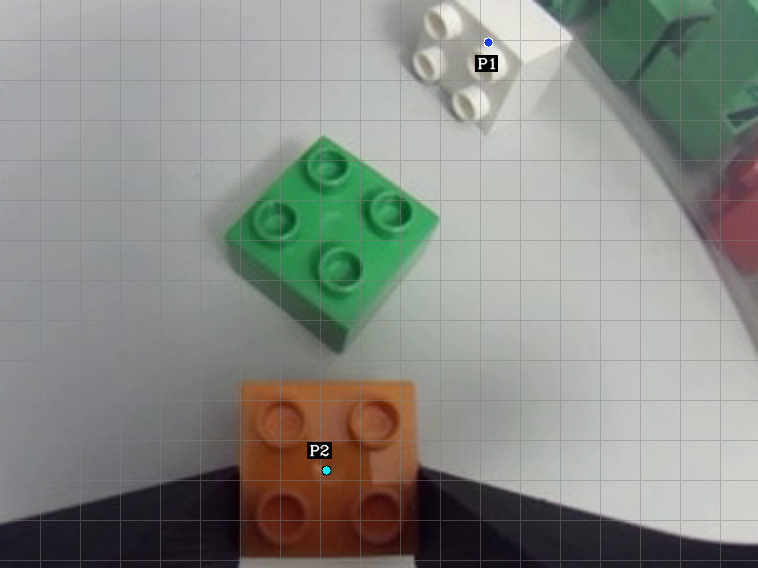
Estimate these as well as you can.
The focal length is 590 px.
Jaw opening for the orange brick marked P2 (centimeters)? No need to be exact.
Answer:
3 centimetres
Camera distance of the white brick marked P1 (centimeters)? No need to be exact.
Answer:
12 centimetres
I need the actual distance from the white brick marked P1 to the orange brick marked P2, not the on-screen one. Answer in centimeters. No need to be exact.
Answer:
10 centimetres
